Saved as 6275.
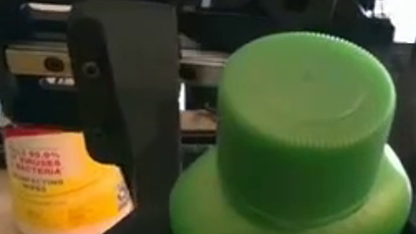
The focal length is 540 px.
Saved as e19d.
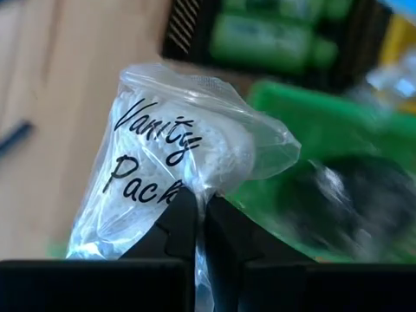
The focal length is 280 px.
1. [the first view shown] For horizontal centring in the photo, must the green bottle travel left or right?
Left
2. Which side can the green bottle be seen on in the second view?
Right
